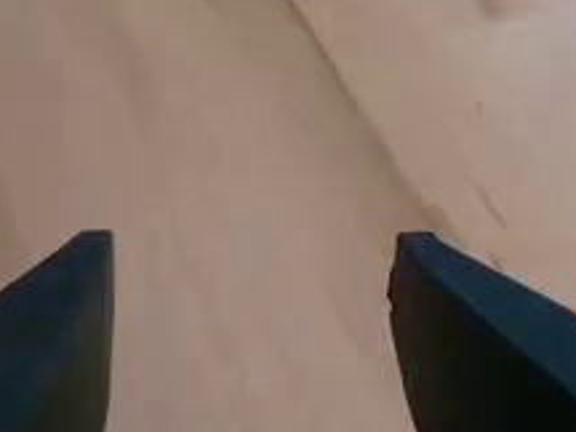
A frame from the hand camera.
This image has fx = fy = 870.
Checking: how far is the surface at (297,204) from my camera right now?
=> 276 millimeters.
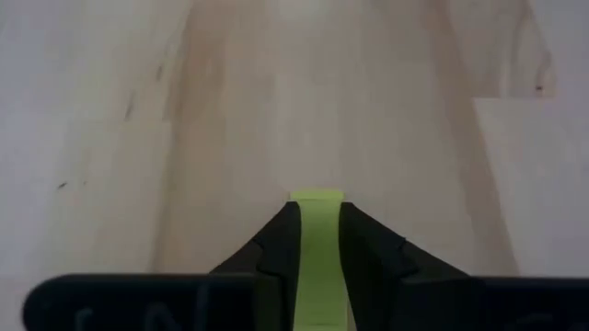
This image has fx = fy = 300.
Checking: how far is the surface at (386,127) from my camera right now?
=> 132 millimeters.
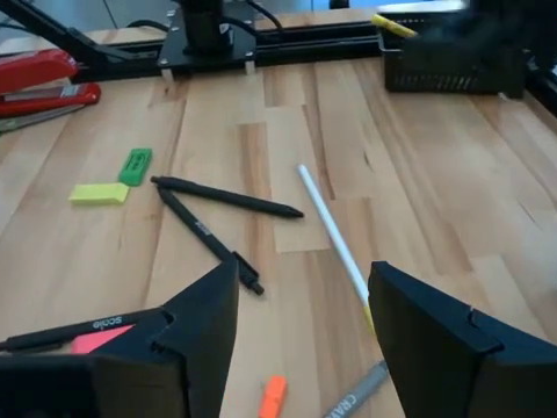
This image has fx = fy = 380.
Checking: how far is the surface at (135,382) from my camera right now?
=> 43 millimeters.
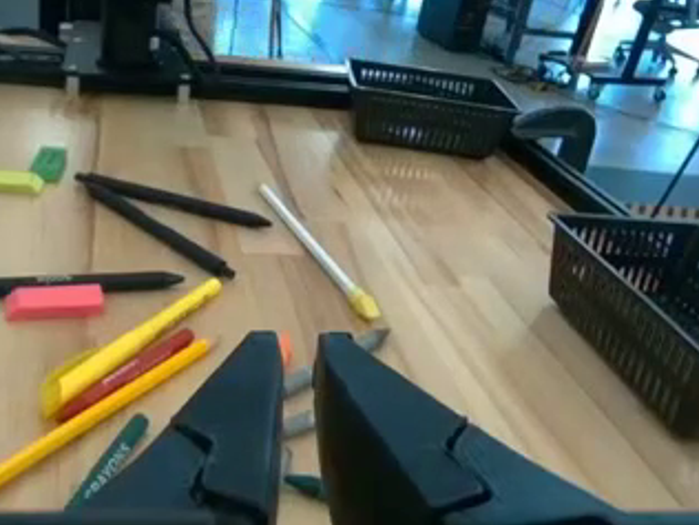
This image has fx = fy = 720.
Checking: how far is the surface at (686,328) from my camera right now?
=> 477 millimeters.
